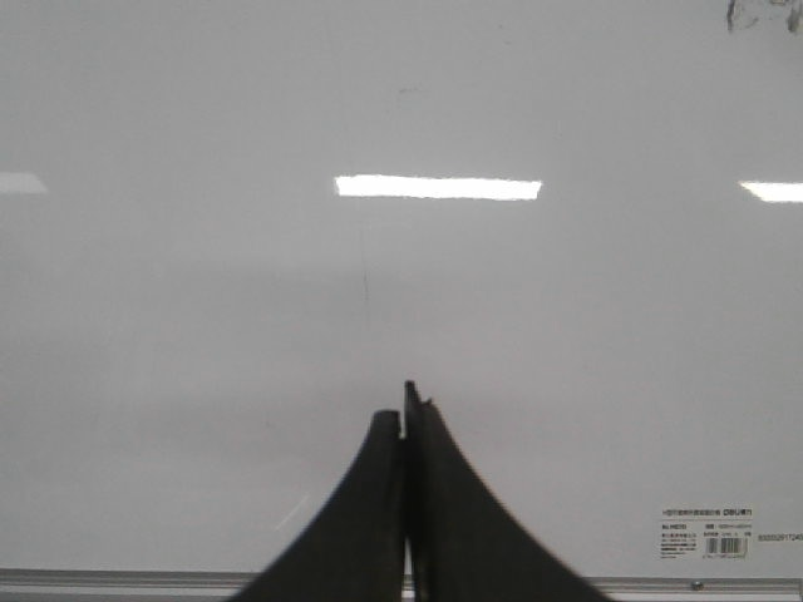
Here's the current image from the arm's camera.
Q: Compare the small printed sticker at pixel (x=709, y=531) and the board at pixel (x=188, y=314): which is nearer the fingertips?
A: the board
